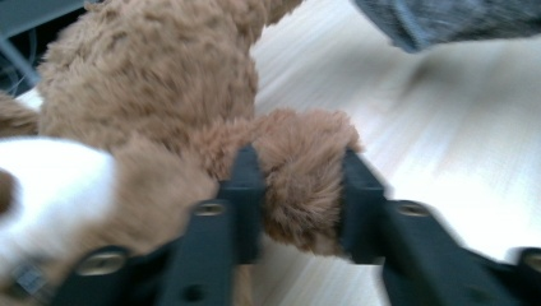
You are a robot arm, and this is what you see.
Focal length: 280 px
Input: Estimate how far from the lens the surface at <17, 63> is.
1. 152.6 cm
2. 296.7 cm
Output: 1.
Input: How far off is the surface at <280, 86> from whoever took this picture?
1. 11.4 cm
2. 17.9 cm
3. 28.1 cm
4. 44.0 cm
Output: 3.
Input: In the actual world, the surface at <92, 140> is how far from the surface at <426, 58>?
1. 30.7 cm
2. 14.0 cm
Output: 1.
Input: Of the two, the surface at <331, 174> and the surface at <410, 74>, which one is farther back?
1. the surface at <410, 74>
2. the surface at <331, 174>
Output: 1.
Input: Please tell me the depth of the surface at <400, 137> as seen from the camera.
1. 22.1 cm
2. 4.6 cm
3. 2.1 cm
4. 10.1 cm
Output: 1.
Input: What's the distance from my viewpoint to the surface at <426, 58>?
1. 14.0 cm
2. 20.0 cm
3. 28.4 cm
Output: 3.
Input: Camera distance of the surface at <92, 140>?
1. 18.4 cm
2. 35.0 cm
3. 9.6 cm
4. 66.6 cm
Output: 3.
